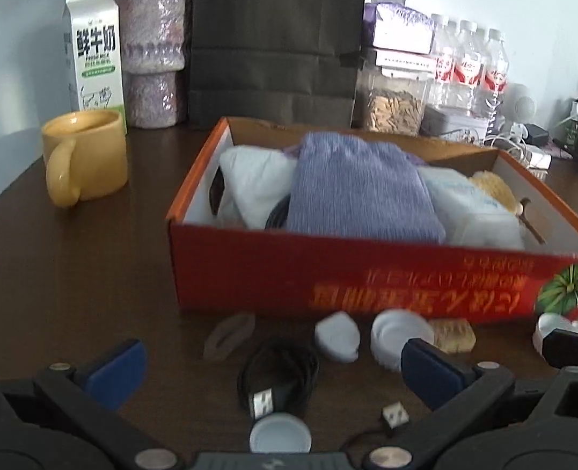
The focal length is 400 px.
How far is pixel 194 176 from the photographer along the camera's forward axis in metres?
0.277

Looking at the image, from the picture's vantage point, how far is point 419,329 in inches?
9.67

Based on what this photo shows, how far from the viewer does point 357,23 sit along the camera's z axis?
53.2cm

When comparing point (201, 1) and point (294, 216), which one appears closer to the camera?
point (294, 216)

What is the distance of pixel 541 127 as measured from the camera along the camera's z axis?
724 mm

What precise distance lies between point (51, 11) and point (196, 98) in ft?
1.184

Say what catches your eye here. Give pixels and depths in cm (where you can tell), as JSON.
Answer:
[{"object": "purple cloth pouch", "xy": [360, 192], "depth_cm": 26.2}, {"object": "white ridged cap", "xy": [401, 334]}, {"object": "small USB plug", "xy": [395, 416], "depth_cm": 19.9}, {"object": "coiled black cable", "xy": [277, 377]}, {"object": "milk carton", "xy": [93, 55], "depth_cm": 47.6}, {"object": "small white bottle cap", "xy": [280, 433], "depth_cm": 18.3}]

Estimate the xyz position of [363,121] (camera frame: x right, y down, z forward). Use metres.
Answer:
(0.121, -0.183, 0.622)

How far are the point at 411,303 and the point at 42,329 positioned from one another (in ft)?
0.828

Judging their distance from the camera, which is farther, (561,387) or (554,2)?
(554,2)

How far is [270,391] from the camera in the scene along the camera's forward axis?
19.7 centimetres

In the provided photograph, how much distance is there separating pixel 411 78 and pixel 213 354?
0.514 m

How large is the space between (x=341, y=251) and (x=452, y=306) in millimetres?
96

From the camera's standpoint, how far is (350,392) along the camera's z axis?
219mm

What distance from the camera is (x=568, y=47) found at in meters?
0.649

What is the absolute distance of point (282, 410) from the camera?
198mm

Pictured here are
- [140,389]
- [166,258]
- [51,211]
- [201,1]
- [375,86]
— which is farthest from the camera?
[375,86]

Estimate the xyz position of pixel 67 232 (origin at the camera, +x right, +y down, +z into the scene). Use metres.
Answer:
(-0.208, -0.003, 0.337)
